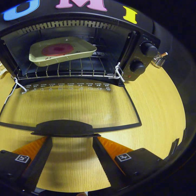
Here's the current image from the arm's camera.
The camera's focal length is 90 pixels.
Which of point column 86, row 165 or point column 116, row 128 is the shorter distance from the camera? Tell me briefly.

I'd say point column 86, row 165.

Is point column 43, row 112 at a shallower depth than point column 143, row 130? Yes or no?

Yes.

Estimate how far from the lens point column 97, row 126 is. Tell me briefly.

6.7 inches, roughly.

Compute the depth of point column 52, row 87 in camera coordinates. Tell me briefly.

About 7.6 inches.

